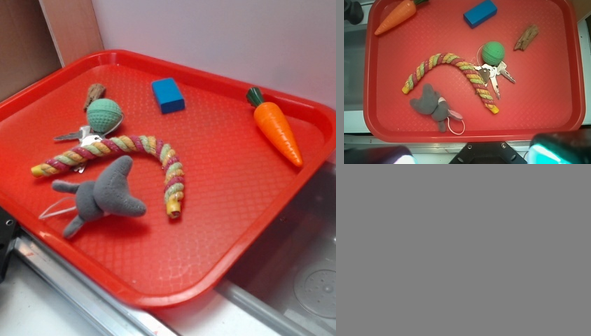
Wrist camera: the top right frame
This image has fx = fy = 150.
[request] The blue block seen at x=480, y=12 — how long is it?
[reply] Maybe 6.3 cm.
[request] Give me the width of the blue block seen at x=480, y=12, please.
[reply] About 3.3 cm, judging by the image.
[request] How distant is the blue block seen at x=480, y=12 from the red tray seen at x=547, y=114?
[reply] 22.9 cm
